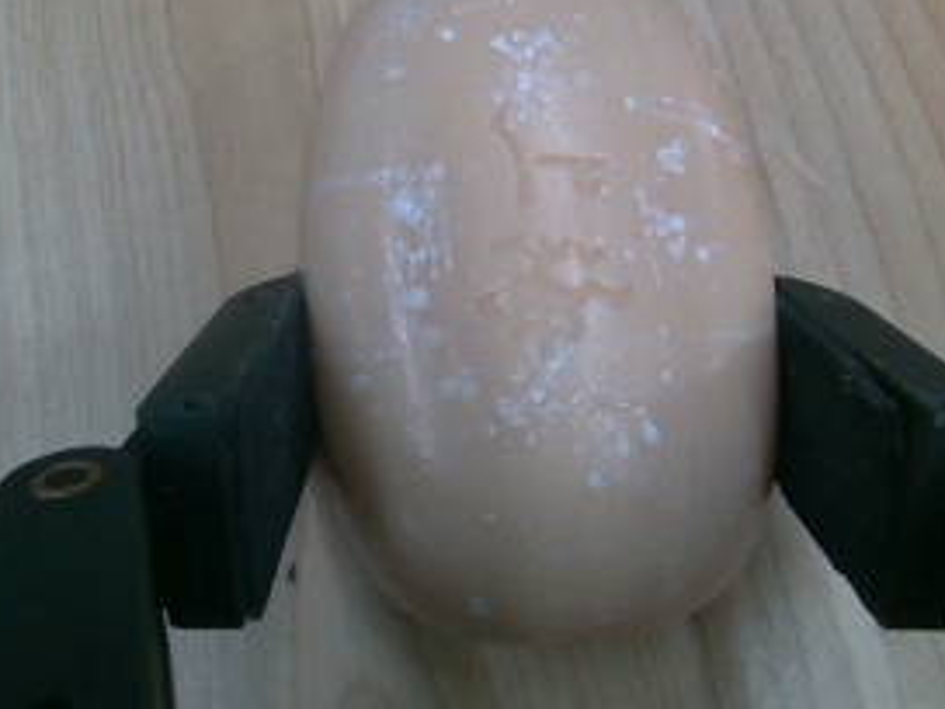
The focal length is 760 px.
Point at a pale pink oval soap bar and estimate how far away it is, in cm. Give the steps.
Location: (533, 255)
Edge pixels: (311, 313), (768, 272)
Size in pixels = √((768 − 311)² + (313 − 272)²) = 459 px
True size ≈ 5.0 cm
Distance from the camera = focal length × true size ÷ size in pixels = 760 × 5.0 ÷ 459 = 8.3 cm
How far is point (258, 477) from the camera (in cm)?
7.1
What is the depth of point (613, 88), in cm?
8.2
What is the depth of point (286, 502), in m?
0.08
